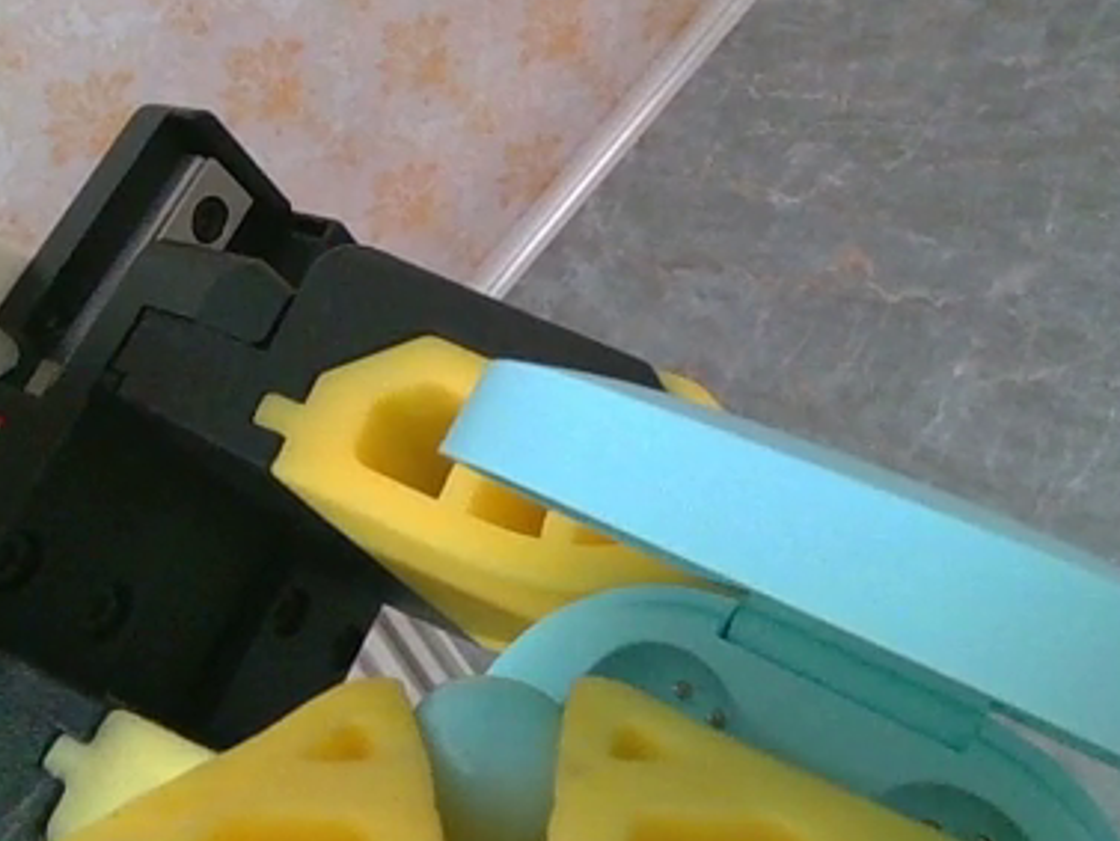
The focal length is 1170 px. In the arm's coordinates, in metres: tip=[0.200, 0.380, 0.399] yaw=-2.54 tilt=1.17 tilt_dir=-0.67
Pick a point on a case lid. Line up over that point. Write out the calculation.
Case lid: pixel (999, 610)
Spot straight below the gripper: below the picture
Gap right in the picture ≈ 0.043 m
Gap up in the picture ≈ -0.004 m
Picture right, in the arm's axes = (cos(yaw), sin(yaw)) = (cos(-2.54), sin(-2.54)) = (-0.824, -0.566)
Picture up, in the arm's axes = (-sin(yaw), cos(yaw)) = (0.566, -0.824)
Move = gap right × picture right + gap up × picture up = 0.043 × (-0.824, -0.566) + (-0.004) × (0.566, -0.824) = (-0.038, -0.021) m
Target = tip + move = (0.200, 0.380) + (-0.038, -0.021) = (0.162, 0.359) m
Distance to move = √((-0.038)² + (-0.021)²) = 0.043 m
Lined up before moving (within 0.02 m)? 0.043 ≥ 0.02, so no
